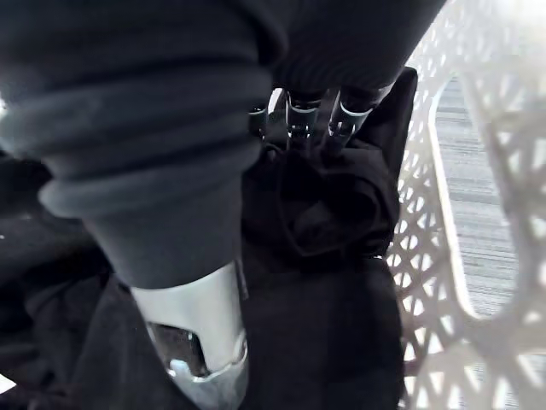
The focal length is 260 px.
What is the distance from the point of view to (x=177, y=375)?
3.02 inches

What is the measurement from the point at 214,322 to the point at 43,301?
13.7 cm

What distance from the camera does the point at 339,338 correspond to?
4.66 inches

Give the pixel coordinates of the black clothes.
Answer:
(324,222)

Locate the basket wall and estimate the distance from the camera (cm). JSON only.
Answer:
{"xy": [444, 214], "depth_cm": 15.3}

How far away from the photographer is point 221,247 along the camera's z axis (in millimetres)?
66

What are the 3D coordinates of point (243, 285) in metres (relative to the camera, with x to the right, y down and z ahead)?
(-0.007, 0.024, 0.085)

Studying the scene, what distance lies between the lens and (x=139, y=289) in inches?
2.57

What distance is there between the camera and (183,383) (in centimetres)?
7.8

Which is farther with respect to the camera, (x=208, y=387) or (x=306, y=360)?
(x=306, y=360)

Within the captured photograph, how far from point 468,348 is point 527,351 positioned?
2.6 cm

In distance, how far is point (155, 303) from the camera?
2.60 inches

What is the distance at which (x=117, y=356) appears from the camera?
0.11 meters

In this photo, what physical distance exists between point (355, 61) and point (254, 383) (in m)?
0.12

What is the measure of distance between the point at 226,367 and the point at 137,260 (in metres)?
0.04

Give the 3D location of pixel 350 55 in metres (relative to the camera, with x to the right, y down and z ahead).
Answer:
(0.023, -0.043, 0.070)

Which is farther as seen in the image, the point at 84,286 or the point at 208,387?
the point at 84,286

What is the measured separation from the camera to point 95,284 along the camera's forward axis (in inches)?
5.80

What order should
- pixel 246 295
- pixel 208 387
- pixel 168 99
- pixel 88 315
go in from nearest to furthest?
pixel 168 99, pixel 208 387, pixel 246 295, pixel 88 315
